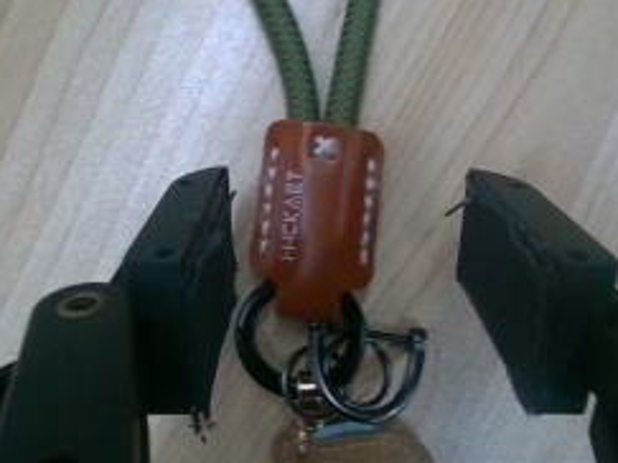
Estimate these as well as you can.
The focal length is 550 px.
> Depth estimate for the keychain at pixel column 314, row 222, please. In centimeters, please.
around 11.2 centimeters
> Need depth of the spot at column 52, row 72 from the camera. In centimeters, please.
around 12.1 centimeters
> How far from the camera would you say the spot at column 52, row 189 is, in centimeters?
around 12.2 centimeters
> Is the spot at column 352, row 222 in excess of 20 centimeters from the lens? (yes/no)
no
